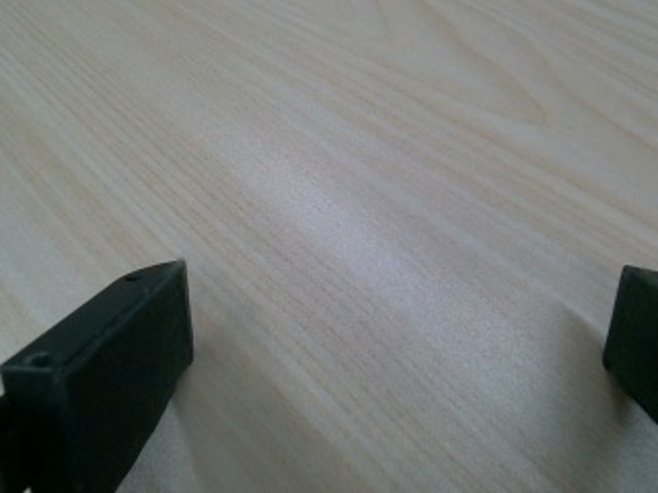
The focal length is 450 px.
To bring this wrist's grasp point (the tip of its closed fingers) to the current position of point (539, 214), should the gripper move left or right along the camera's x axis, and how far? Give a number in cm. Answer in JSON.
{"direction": "right", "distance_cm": 3.9}

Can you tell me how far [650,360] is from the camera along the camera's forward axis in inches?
2.79

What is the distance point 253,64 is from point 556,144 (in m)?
0.094

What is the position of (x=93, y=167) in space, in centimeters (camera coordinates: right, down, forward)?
(-6.4, -2.2, 12.6)

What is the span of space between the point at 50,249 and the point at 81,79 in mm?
61

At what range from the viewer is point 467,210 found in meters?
0.113

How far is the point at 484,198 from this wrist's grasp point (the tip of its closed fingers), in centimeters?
3.2

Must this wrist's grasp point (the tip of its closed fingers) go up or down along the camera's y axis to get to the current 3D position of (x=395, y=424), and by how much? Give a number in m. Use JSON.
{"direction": "down", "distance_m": 0.030}

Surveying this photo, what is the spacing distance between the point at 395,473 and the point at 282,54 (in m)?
0.124

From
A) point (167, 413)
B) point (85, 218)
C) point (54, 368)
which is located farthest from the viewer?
point (85, 218)

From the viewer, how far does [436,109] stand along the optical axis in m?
0.130

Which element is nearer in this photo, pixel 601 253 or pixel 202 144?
pixel 601 253

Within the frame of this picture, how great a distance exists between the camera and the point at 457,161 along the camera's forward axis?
12.1 cm

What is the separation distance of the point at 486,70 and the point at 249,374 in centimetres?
11.3

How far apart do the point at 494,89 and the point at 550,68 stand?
21 millimetres

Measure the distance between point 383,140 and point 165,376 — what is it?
8.3 centimetres

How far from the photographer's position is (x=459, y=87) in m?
0.134

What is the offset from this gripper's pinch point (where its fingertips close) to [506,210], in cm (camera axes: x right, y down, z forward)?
(3.1, -1.6, 0.1)

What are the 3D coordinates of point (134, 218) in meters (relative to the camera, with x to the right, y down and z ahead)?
(-0.050, -0.007, 0.117)

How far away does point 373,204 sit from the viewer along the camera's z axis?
115 mm

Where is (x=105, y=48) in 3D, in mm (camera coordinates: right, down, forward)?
(-72, -65, 149)

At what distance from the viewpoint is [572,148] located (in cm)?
12.1

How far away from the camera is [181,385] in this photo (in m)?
0.097

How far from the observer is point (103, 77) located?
0.143 meters

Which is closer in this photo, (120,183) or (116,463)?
(116,463)

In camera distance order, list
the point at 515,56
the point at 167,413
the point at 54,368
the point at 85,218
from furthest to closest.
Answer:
1. the point at 515,56
2. the point at 85,218
3. the point at 167,413
4. the point at 54,368

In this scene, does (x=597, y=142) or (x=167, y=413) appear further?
(x=597, y=142)
